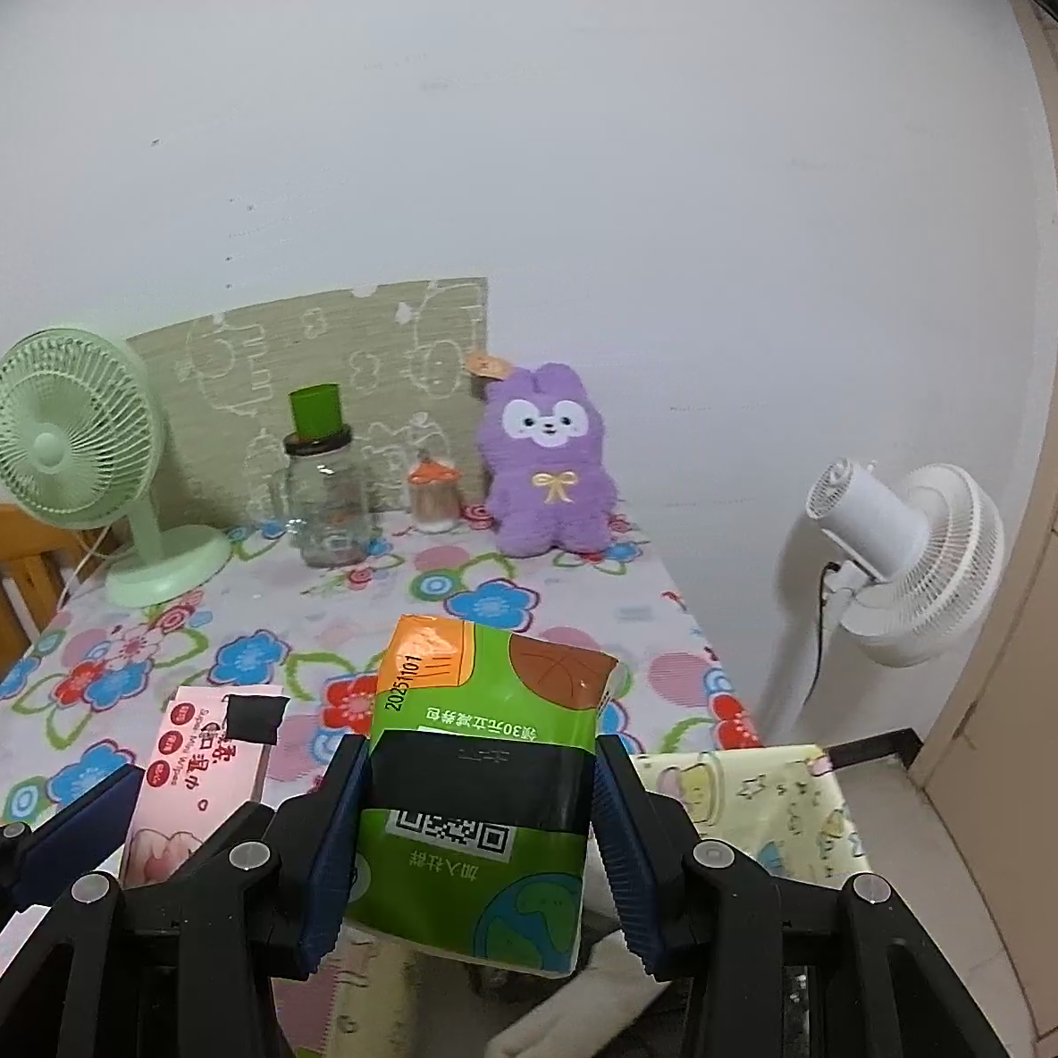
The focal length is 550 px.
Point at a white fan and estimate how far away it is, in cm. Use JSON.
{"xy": [923, 544], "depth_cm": 51.4}
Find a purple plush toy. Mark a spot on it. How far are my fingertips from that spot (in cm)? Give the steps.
Where the fingertips would meet: pixel (484, 763), depth ≈ 12.9 cm
Purple plush toy: pixel (541, 432), depth ≈ 54.5 cm
Forward = object depth - fingertip depth = 54.5 - 12.9 = 41.6 cm
Right of the fingertips ≈ 6.2 cm
Down from the fingertips ≈ -22.1 cm
Straight-line distance = sqrt(forward^2 + right^2 + down^2) = sqrt(41.6^2 + 6.2^2 + (-22.1)^2) = 47.5 cm
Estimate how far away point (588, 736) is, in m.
0.109
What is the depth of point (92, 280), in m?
0.476
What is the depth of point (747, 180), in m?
0.457
